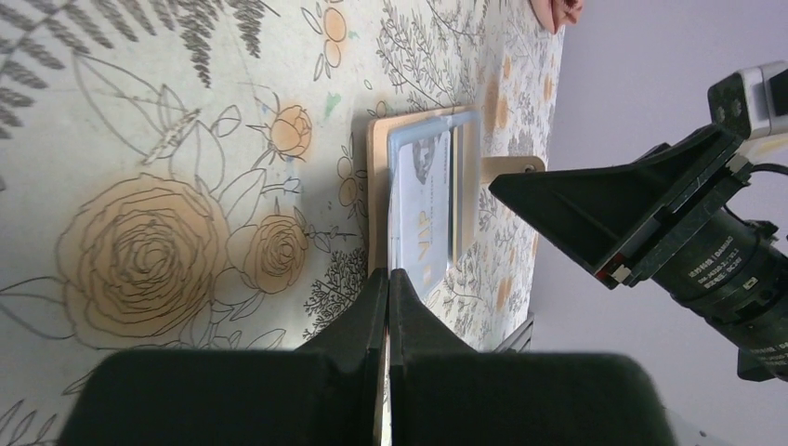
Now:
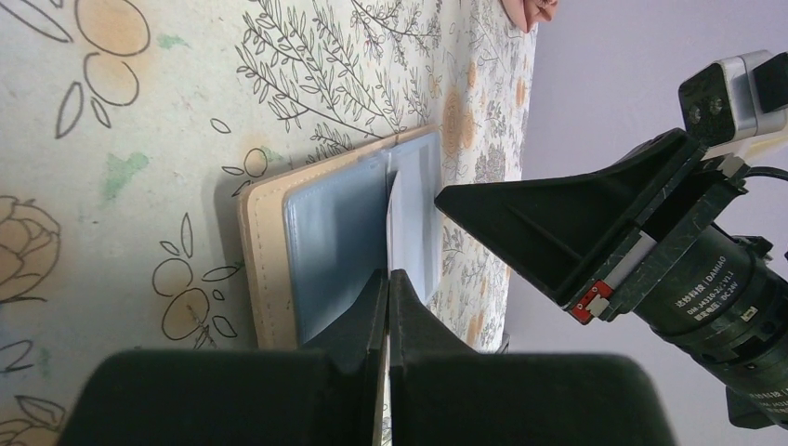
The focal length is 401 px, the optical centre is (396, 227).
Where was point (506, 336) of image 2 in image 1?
[531, 315]
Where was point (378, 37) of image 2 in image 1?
[445, 35]
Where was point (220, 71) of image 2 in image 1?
[369, 52]
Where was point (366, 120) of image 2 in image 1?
[436, 93]
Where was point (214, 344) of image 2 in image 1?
[357, 217]
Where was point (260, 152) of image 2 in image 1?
[383, 104]
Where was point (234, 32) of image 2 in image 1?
[376, 30]
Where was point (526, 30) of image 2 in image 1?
[553, 32]
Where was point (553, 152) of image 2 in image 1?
[577, 144]
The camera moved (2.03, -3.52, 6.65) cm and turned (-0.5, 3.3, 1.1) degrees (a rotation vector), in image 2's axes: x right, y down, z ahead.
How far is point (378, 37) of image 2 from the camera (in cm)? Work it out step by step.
Same point in image 1: (445, 35)
Lens distortion: small
Without the rotation = (445, 35) rotated by (0.5, -3.3, -1.1) degrees = (418, 31)
Parallax in x = 418 − 378 = 40 px
Pixels from centre = 418 − 396 = 22 px
Depth = (focal length × move right − pixels from centre × move ahead) ÷ parallax = (401 × 2.03 − 22 × 6.65) ÷ 40 = (814.03 − 146.3) ÷ 40 = 667.73 ÷ 40 = 16.7 cm
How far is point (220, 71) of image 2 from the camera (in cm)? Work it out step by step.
Same point in image 1: (369, 52)
Lens distortion: small
Without the rotation = (369, 52) rotated by (0.5, -3.3, -1.1) degrees = (342, 48)
Parallax in x = 342 − 220 = 122 px
Pixels from centre = 342 − 396 = -54 px
Depth = (focal length × move right − pixels from centre × move ahead) ÷ parallax = (401 × 2.03 − (-54) × 6.65) ÷ 122 = (814.03 − (-359.1)) ÷ 122 = 1173.13 ÷ 122 = 9.6 cm
